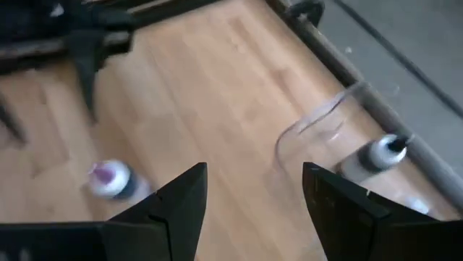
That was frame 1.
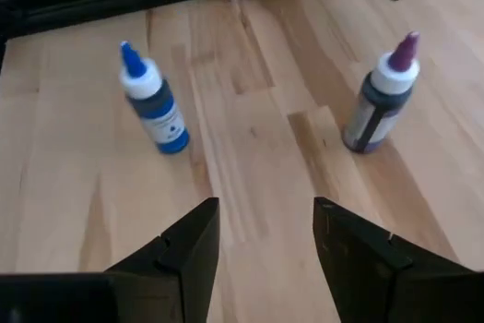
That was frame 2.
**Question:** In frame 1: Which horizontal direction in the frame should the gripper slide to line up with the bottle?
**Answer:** right

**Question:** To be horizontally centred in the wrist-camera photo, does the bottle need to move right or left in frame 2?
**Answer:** right

